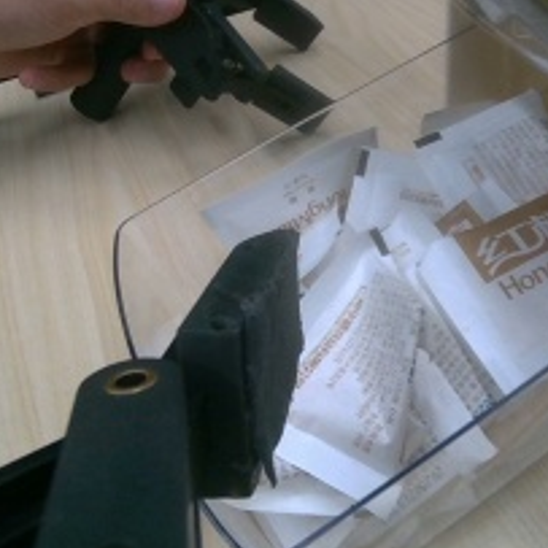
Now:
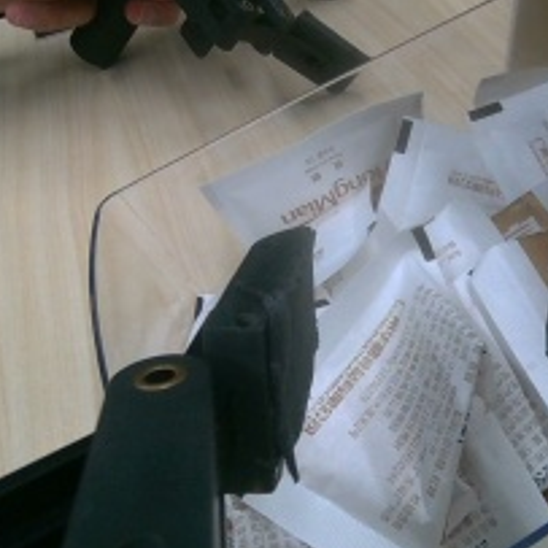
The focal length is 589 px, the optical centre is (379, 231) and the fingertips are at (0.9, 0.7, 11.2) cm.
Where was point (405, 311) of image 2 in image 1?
[366, 293]
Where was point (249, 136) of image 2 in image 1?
[232, 171]
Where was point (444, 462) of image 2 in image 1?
[398, 397]
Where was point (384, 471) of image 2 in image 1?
[354, 410]
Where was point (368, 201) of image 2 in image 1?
[336, 217]
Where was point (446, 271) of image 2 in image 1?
[399, 264]
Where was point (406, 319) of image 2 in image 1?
[367, 299]
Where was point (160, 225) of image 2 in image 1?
[161, 251]
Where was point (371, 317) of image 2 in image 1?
[340, 299]
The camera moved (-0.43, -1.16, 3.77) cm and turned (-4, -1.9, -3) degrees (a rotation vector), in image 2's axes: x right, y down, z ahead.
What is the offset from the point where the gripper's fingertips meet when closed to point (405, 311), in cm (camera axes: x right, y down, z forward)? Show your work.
Match in image 1: (366, 293)
Lens distortion: small
With the camera's turn undone = (366, 293) rotated by (4, 1.9, 3) degrees = (383, 251)
Shift in y = 251 - 311 = -60 px
Pixels from centre = 251 - 231 = 20 px
Depth = (focal length * move down - pixels from centre * move ahead) / shift = (589 * (-1.16) - 20 * 3.77) / (-60) = (-683.24 - 75.4) / (-60) = -758.64 / (-60) = 12.6 cm
Right of the camera = (x - centre x) * depth / focal length = (405 - 379) * 12.6 / 589 = 0.6 cm
Down from the camera = (y - centre y) * depth / focal length = (311 - 231) * 12.6 / 589 = 1.7 cm
Offset = (right, down, depth) - fingertips = (0.6, 1.7, 12.6) - (0.9, 0.7, 11.2) = (-0.3, 1.0, 1.4) cm
Would closing now pinch that exact spot? maybe
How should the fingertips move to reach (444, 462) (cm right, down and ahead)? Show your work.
Match in image 1: (398, 397)
Lens distortion: small
With the camera's turn undone = (398, 397) rotated by (4, 1.9, 3) degrees = (410, 355)
Shift in y = 355 - 462 = -107 px
Pixels from centre = 355 - 231 = 124 px
Depth = (focal length * move down - pixels from centre * move ahead) / shift = (589 * (-1.16) - 124 * 3.77) / (-107) = (-683.24 - 467.48) / (-107) = -1150.72 / (-107) = 10.8 cm
Right of the camera = (x - centre x) * depth / focal length = (444 - 379) * 10.8 / 589 = 1.2 cm
Down from the camera = (y - centre y) * depth / focal length = (462 - 231) * 10.8 / 589 = 4.2 cm
Offset = (right, down, depth) - fingertips = (1.2, 4.2, 10.8) - (0.9, 0.7, 11.2) = (0.3, 3.5, -0.4) cm
Would closing now pinch that exact spot? no
